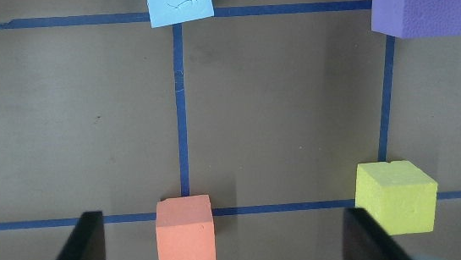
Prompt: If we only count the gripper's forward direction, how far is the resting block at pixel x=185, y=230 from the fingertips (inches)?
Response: 9.5 inches.

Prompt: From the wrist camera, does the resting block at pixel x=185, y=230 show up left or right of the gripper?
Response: Left.

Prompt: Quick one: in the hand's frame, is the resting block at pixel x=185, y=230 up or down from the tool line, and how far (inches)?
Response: Down by 5.2 inches.

